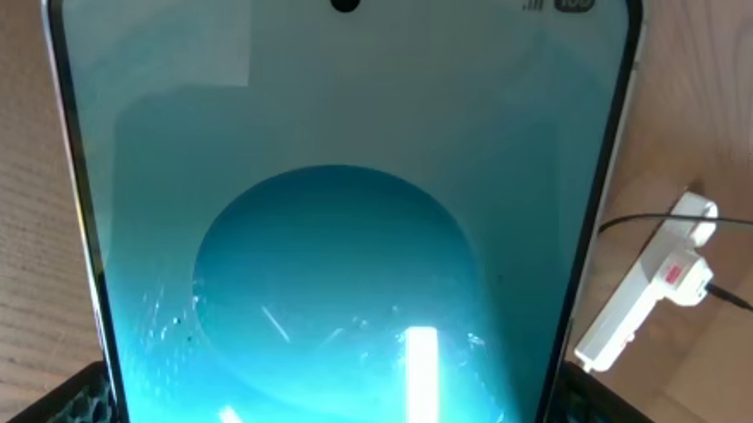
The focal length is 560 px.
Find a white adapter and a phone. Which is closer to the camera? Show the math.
White adapter: pixel (669, 274), depth ≈ 53.8 cm
Phone: pixel (344, 98), depth ≈ 6.8 cm
Comparison: 6.8 < 53.8
Closer to the camera: phone
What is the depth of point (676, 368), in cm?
82.4
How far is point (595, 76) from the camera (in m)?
0.065
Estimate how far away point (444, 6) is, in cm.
6.3
